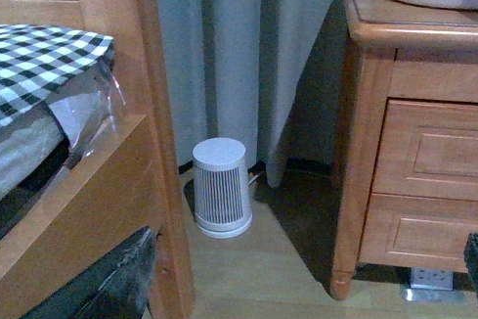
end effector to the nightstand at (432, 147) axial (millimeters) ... 356
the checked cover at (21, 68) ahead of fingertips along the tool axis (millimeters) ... 213
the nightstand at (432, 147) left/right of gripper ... right
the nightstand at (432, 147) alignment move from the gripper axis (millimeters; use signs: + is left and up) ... (-191, -160)
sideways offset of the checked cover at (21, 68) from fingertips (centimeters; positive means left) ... 20.2
